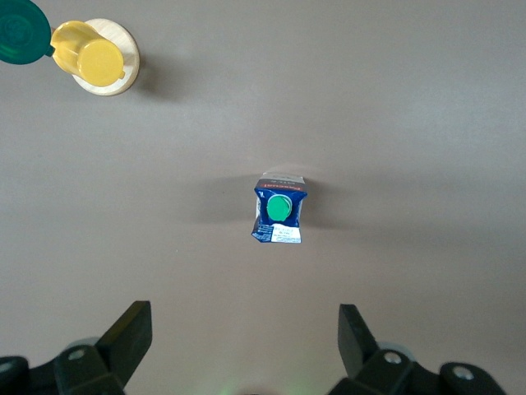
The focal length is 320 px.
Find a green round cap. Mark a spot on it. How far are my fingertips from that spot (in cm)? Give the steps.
Where the fingertips would meet: pixel (245, 321), depth ≈ 16.4 cm
Green round cap: pixel (280, 203), depth ≈ 40.7 cm
Forward = object depth - fingertip depth = 40.7 - 16.4 = 24.3 cm
Right of the fingertips ≈ 3.0 cm
Down from the fingertips ≈ -5.9 cm
Total distance = √(forward² + right² + down²) = √(24.3² + 3.0² + (-5.9)²) = 25.2 cm
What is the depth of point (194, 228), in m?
0.638
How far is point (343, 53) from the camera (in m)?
0.562
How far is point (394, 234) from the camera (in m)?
0.615
